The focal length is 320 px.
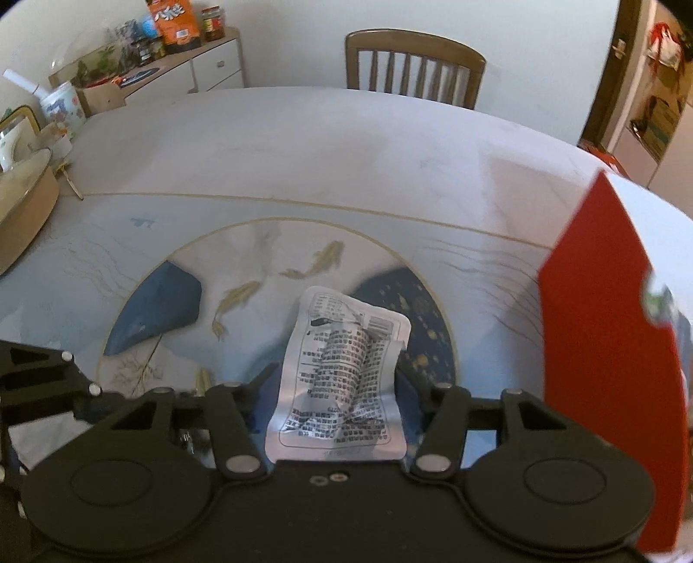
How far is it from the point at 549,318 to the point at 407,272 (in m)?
0.11

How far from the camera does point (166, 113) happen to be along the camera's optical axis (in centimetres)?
43.9

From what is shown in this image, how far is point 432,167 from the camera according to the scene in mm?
312

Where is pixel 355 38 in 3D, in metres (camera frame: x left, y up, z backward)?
(-0.047, 0.823, -0.791)

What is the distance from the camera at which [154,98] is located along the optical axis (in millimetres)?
612

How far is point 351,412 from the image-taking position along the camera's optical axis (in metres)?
0.12

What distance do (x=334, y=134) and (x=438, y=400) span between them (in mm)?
343

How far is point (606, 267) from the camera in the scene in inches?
5.27

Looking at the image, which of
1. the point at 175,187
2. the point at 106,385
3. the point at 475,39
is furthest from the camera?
the point at 475,39

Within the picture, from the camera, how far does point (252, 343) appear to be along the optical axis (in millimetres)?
200

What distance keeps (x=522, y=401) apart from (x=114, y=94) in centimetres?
87.0

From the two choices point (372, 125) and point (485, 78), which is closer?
point (372, 125)

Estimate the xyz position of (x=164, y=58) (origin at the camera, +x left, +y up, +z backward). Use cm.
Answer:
(55.9, 75.2, -69.9)

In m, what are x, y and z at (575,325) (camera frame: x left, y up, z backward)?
(-0.144, -0.018, -0.158)

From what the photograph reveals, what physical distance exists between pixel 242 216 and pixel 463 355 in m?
0.21

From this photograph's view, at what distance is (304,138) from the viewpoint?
1.135 feet

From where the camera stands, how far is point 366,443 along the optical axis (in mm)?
121

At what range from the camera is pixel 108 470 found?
0.04 m

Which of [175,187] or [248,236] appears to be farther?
[175,187]

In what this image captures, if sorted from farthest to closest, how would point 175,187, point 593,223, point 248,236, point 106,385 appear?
point 175,187 > point 248,236 > point 106,385 > point 593,223

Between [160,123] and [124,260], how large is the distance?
1.058 feet

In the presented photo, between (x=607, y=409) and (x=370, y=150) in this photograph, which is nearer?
(x=607, y=409)

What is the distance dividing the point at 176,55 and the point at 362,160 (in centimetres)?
90.5
